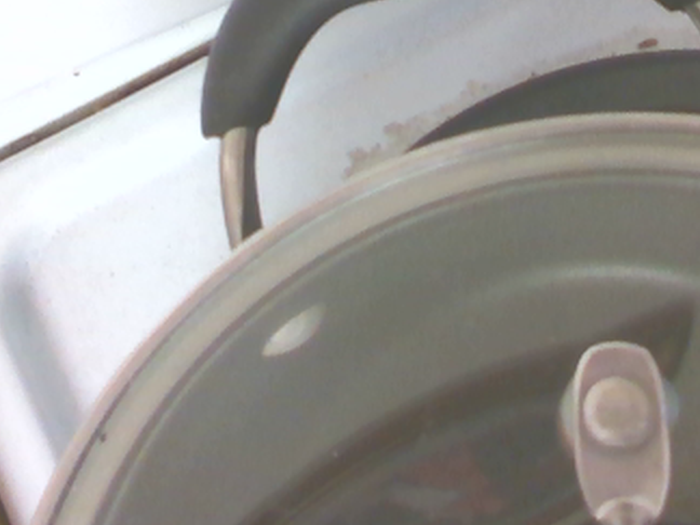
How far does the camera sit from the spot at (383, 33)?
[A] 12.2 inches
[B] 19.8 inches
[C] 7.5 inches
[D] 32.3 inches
A
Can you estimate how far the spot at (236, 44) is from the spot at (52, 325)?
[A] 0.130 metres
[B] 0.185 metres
A
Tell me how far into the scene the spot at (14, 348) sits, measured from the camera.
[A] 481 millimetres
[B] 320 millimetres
B
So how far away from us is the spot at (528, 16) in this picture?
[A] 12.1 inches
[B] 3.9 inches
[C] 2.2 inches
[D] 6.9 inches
A
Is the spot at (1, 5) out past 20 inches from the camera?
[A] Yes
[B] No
B
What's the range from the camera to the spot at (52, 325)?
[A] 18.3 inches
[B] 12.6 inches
B
